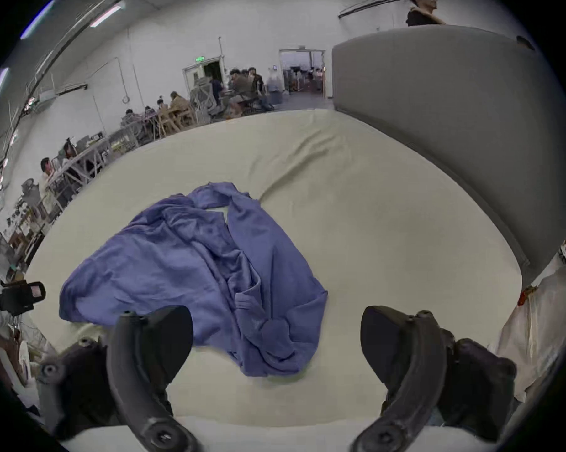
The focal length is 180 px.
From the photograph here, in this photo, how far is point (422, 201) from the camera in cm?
30.9

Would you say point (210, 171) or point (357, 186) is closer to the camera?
point (357, 186)

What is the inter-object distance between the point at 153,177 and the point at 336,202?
0.64m

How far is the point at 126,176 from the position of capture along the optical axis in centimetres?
63.0

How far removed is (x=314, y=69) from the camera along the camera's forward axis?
16.769ft

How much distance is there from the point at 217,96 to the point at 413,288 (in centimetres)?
410.6

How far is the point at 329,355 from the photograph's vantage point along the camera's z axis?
0.15 m

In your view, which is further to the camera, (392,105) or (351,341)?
(392,105)

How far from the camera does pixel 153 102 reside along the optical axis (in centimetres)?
447.9

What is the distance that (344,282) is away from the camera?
0.700ft

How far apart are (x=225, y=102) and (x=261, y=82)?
1.52m

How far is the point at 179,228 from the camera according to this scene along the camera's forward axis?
28.3 cm

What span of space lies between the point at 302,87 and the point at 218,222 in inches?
305.07

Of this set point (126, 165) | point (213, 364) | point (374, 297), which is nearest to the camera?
point (213, 364)

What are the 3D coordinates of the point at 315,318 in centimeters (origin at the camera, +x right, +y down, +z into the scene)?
(3.7, 10.2, 17.9)

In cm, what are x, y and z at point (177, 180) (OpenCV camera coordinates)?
(-31.8, -13.8, 46.9)

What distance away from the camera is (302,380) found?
0.14 meters

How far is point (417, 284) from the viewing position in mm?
192

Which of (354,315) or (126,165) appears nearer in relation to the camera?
(354,315)

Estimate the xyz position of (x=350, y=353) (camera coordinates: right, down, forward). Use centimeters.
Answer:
(7.3, 13.6, 15.1)

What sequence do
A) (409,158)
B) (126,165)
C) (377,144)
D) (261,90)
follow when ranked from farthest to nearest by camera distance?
(261,90) → (126,165) → (377,144) → (409,158)

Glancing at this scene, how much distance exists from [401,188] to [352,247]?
228mm

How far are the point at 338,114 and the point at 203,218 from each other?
43.37 inches
